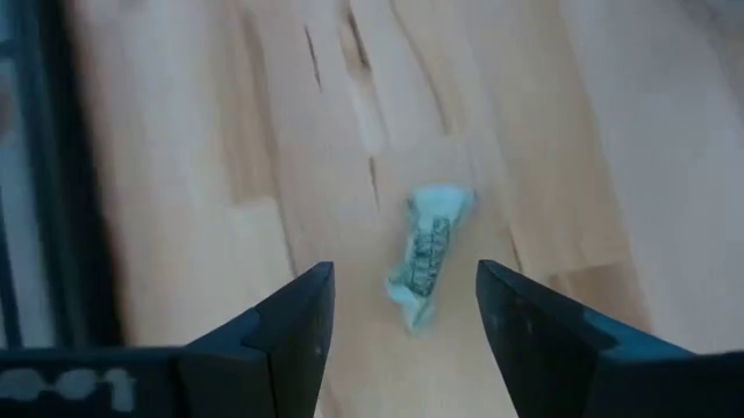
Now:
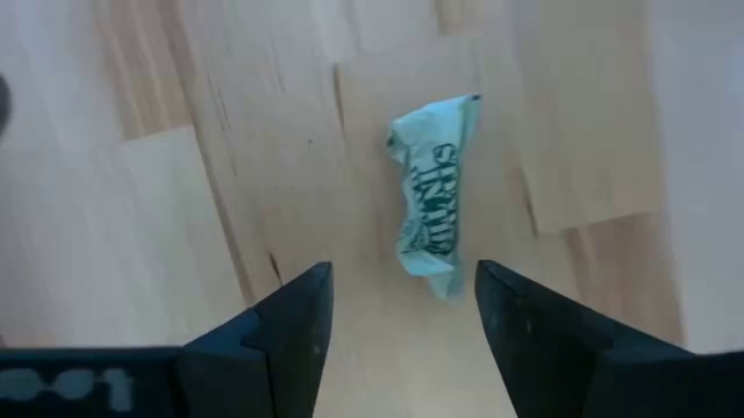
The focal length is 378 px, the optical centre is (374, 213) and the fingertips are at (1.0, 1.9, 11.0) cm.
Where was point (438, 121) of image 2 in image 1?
[439, 200]
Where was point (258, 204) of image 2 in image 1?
[317, 255]
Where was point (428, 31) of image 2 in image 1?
[436, 134]
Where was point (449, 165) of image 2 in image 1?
[439, 234]
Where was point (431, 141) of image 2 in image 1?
[433, 214]
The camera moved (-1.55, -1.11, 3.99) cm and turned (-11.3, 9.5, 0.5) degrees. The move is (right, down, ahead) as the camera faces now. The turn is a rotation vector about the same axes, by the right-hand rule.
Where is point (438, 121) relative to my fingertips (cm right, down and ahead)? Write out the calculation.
In image 1: (439, 200)
Lens distortion: small
With the camera's turn undone = (439, 200) rotated by (11.3, -9.5, -0.5) degrees = (376, 124)
Disparity in x = 376 − 438 = -62 px
Pixels from centre = 376 − 374 = 2 px
Depth = (focal length × move right − pixels from centre × move ahead) / disparity = (378 × (-1.55) − 2 × 3.99) / (-62) = (-585.9 − 7.98) / (-62) = -593.88 / (-62) = 9.6 cm
Right of the camera = (x − centre x) × depth / focal length = (438 − 374) × 9.6 / 378 = 1.6 cm
Down from the camera = (y − centre y) × depth / focal length = (121 − 213) × 9.6 / 378 = -2.3 cm
Offset = (right, down, depth) − fingertips = (1.6, -2.3, 9.6) − (1.0, 1.9, 11.0) = (0.6, -4.2, -1.4) cm
Between the fingers? no
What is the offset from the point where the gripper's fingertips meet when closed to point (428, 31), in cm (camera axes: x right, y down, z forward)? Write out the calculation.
In image 1: (436, 134)
Lens distortion: small
With the camera's turn undone = (436, 134) rotated by (11.3, -9.5, -0.5) degrees = (373, 53)
Disparity in x = 373 − 428 = -55 px
Pixels from centre = 373 − 374 = -1 px
Depth = (focal length × move right − pixels from centre × move ahead) / disparity = (378 × (-1.55) − (-1) × 3.99) / (-55) = (-585.9 − (-3.99)) / (-55) = -581.91 / (-55) = 10.6 cm
Right of the camera = (x − centre x) × depth / focal length = (428 − 374) × 10.6 / 378 = 1.5 cm
Down from the camera = (y − centre y) × depth / focal length = (31 − 213) × 10.6 / 378 = -5.1 cm
Offset = (right, down, depth) − fingertips = (1.5, -5.1, 10.6) − (1.0, 1.9, 11.0) = (0.5, -7.0, -0.4) cm
Between the fingers? no
